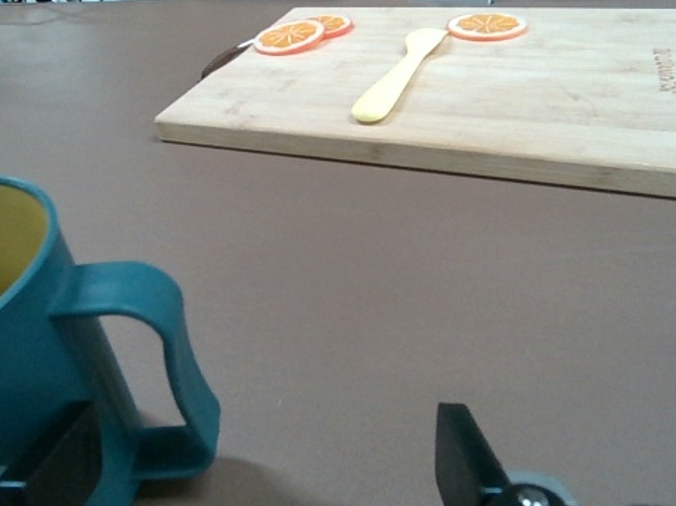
Within the frame, could more equal-width items be lined up side by side to the left of the cutting board at pixel (602, 99) than to its right? Return JSON.
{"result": "yes"}
If you cut the picture in two and binned the half with the part of the cutting board at pixel (602, 99), which half, left or right, did you bin? Return JSON.
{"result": "right"}
